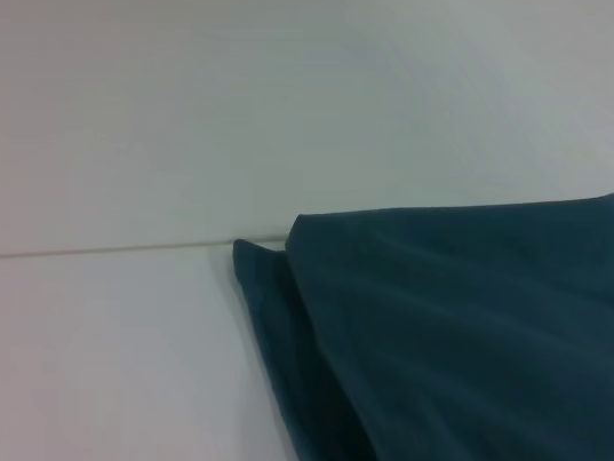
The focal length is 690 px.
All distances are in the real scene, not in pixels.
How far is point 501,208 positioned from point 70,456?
25.2cm

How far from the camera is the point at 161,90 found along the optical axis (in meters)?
0.406

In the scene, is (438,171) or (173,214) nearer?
(173,214)

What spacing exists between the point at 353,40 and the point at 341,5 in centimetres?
5.9

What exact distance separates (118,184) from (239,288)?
0.281 ft

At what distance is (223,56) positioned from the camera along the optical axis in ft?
1.482

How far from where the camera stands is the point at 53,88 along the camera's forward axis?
385 millimetres

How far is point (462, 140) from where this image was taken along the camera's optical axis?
1.429ft

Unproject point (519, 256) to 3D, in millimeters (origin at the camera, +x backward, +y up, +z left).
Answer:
(-354, -13, -107)

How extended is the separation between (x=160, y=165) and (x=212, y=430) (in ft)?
0.508

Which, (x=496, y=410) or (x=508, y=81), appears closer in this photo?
(x=496, y=410)

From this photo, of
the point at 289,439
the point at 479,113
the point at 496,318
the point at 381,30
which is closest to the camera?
the point at 289,439

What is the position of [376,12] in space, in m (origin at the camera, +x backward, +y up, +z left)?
(-0.558, 0.174, -0.055)

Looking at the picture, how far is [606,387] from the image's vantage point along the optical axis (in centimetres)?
30.1

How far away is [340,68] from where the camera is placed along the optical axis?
0.474 meters

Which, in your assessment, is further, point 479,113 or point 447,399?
point 479,113

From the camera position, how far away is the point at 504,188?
0.404m

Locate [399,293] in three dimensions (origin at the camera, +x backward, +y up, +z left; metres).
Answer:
(-0.314, -0.028, -0.042)

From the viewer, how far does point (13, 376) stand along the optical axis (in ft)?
0.813

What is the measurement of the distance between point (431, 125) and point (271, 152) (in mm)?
116

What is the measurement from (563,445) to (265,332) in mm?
123

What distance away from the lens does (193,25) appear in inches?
18.70

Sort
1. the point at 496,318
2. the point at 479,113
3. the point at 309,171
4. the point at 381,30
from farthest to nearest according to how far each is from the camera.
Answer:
the point at 381,30, the point at 479,113, the point at 309,171, the point at 496,318
